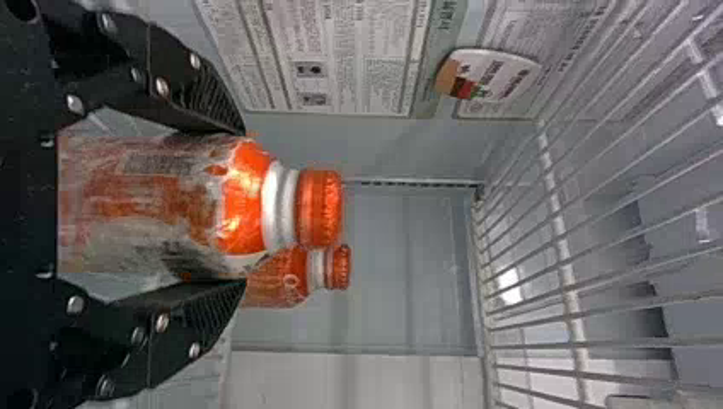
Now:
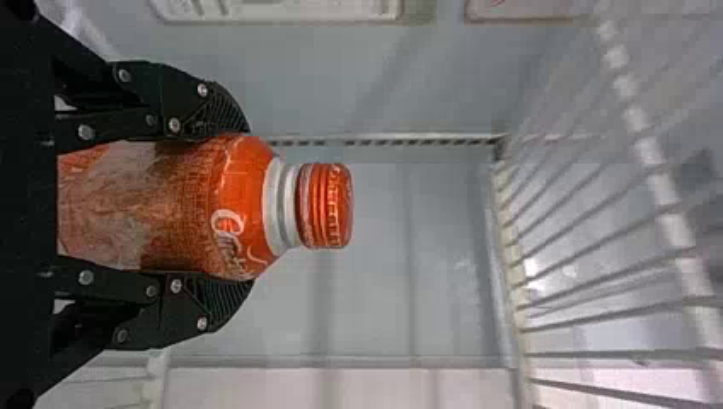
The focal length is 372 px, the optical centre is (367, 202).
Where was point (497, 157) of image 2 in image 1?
[477, 198]
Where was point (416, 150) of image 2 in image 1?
[416, 190]
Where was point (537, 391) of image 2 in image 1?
[498, 373]
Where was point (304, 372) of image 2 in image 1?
[329, 356]
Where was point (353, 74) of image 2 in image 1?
[374, 143]
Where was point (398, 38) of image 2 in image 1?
[407, 125]
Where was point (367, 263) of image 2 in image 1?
[376, 275]
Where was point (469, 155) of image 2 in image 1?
[456, 195]
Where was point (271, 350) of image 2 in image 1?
[304, 339]
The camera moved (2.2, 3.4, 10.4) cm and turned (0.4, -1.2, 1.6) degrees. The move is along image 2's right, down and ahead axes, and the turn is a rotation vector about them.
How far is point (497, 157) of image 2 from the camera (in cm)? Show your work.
Match in image 1: (477, 198)
Lens distortion: small
With the camera's turn undone = (477, 198) rotated by (-0.4, 1.2, -1.6) degrees = (485, 197)
Disparity in y = 197 - 157 = 40 px
Pixels from centre = 197 - 202 = -5 px
Depth = (focal length * move down - pixels from centre * move ahead) / disparity = (372 * 3.4 - (-5) * 10.4) / 40 = (1264.8 - (-52)) / 40 = 1316.8 / 40 = 32.9 cm
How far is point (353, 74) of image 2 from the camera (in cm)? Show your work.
Match in image 1: (374, 143)
Lens distortion: small
With the camera's turn undone = (374, 143) rotated by (-0.4, 1.2, -1.6) degrees = (380, 145)
Disparity in y = 145 - 74 = 71 px
Pixels from centre = 145 - 202 = -57 px
Depth = (focal length * move down - pixels from centre * move ahead) / disparity = (372 * 3.4 - (-57) * 10.4) / 71 = (1264.8 - (-592.8)) / 71 = 1857.6 / 71 = 26.2 cm
